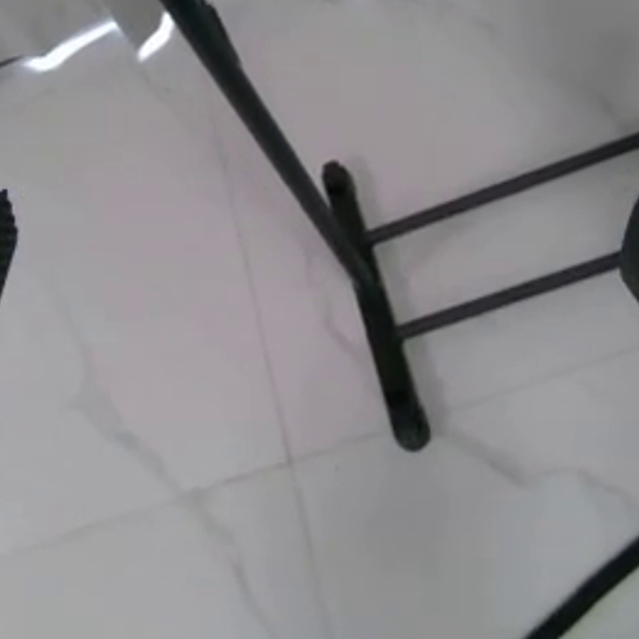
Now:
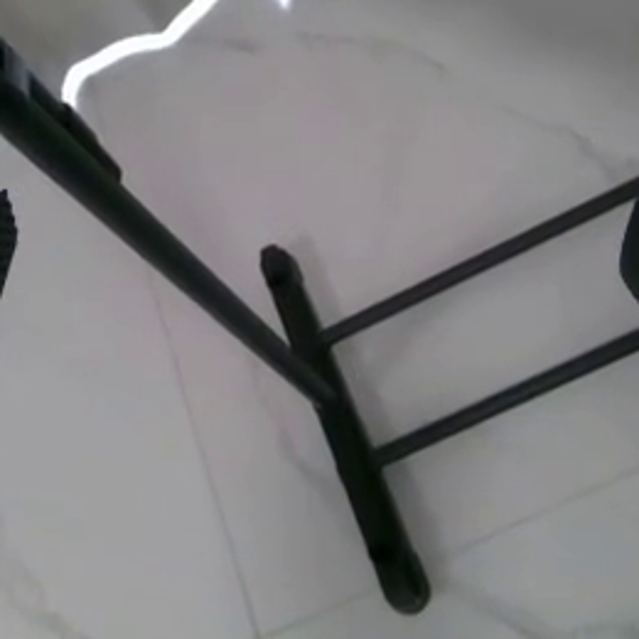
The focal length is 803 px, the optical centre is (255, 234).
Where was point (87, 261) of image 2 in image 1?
[175, 164]
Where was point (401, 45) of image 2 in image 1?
[462, 7]
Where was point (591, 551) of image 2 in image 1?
[562, 414]
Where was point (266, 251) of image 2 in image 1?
[328, 166]
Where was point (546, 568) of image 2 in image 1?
[526, 425]
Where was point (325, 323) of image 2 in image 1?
[370, 226]
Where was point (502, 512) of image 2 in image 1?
[496, 381]
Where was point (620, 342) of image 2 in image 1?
[610, 260]
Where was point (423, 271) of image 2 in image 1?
[457, 192]
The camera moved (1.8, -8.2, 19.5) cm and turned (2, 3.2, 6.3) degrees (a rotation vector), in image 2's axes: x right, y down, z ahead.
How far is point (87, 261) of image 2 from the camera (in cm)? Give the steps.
In image 1: (175, 164)
Lens distortion: small
With the camera's turn undone = (175, 164) rotated by (-2, -3.2, -6.3) degrees = (124, 203)
Disparity in y = 203 - 261 = -58 px
Pixels from centre = 203 - 234 = -31 px
Depth = (focal length * move down - pixels from centre * move ahead) / disparity = (803 * (-8.2) - (-31) * 19.5) / (-58) = (-6584.6 - (-604.5)) / (-58) = -5980.1 / (-58) = 103.1 cm
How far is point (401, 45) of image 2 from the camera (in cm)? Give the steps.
In image 1: (462, 7)
Lens distortion: small
With the camera's turn undone = (462, 7) rotated by (-2, -3.2, -6.3) degrees = (389, 21)
Disparity in y = 21 - 45 = -24 px
Pixels from centre = 21 - 234 = -213 px
Depth = (focal length * move down - pixels from centre * move ahead) / disparity = (803 * (-8.2) - (-213) * 19.5) / (-24) = (-6584.6 - (-4153.5)) / (-24) = -2431.1 / (-24) = 101.3 cm
